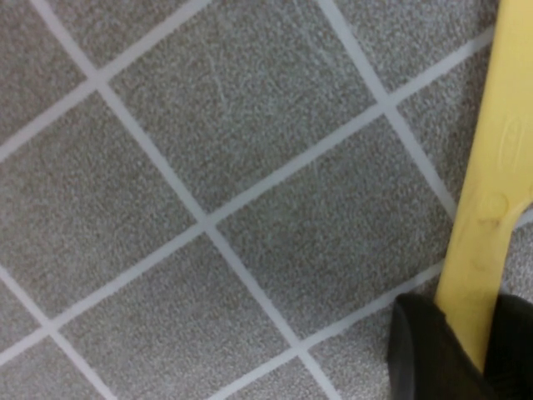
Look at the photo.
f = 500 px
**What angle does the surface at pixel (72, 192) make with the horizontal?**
0°

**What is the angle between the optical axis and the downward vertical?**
15°

